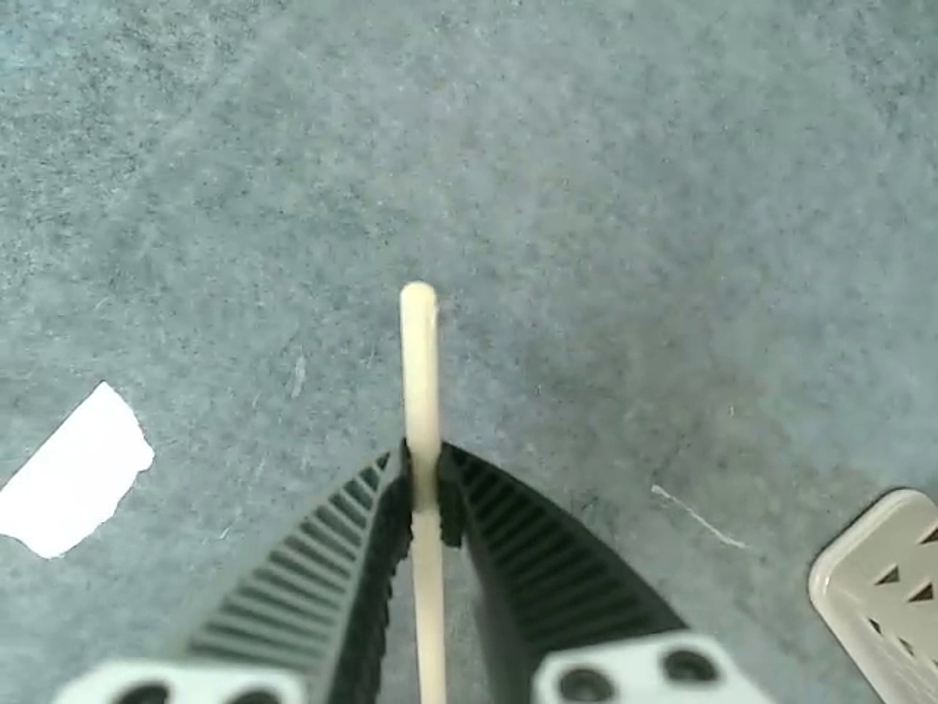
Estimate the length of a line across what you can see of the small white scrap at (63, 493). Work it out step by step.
Real span ≈ 5.9 cm
Edges: (20, 541), (135, 417)
Span in pixels = √((135 − 20)² + (541 − 417)²) = 169 px
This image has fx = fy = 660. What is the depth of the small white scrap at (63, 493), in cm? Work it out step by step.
Distance = focal length × real span ÷ span in pixels = 660 × 5.9 ÷ 169 = 23.0 cm
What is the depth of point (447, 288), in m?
0.259
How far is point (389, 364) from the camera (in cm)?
25.6
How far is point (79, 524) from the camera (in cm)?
23.9
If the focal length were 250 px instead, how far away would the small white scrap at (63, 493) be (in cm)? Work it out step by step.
Distance = focal length × real span ÷ span in pixels = 250 × 5.9 ÷ 169 = 8.7 cm
